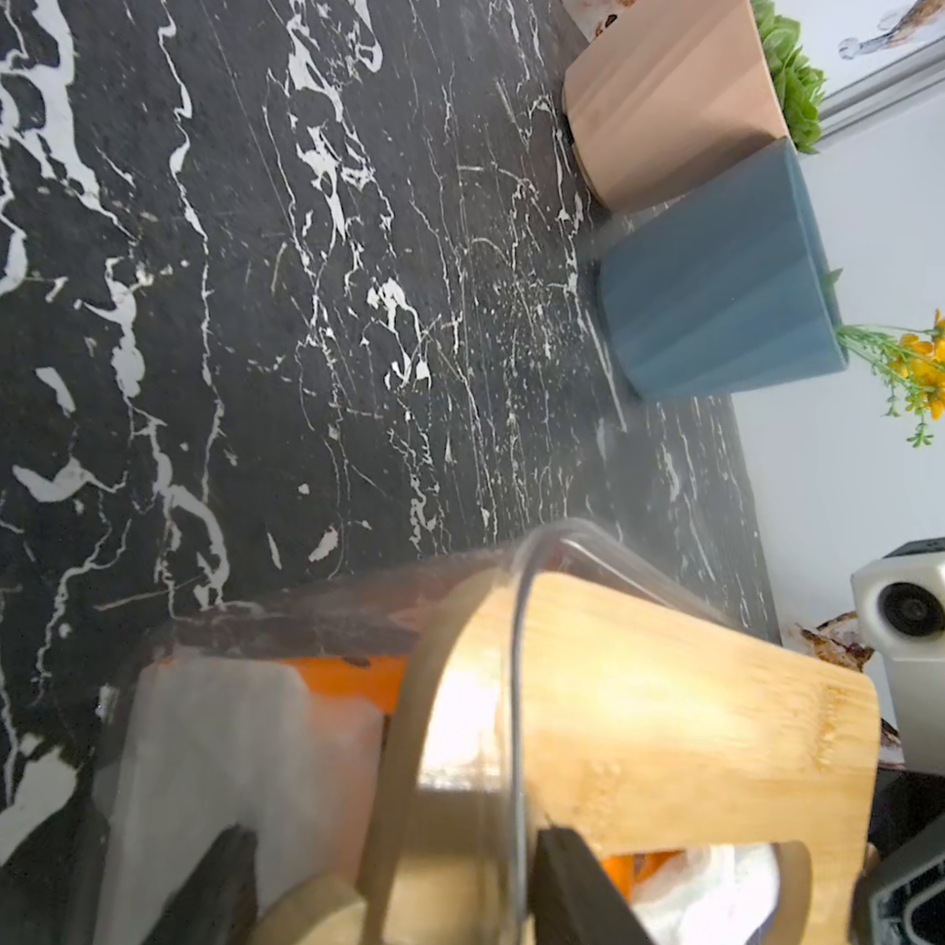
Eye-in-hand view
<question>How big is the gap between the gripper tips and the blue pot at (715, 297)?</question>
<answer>Approximately 14.6 in.</answer>
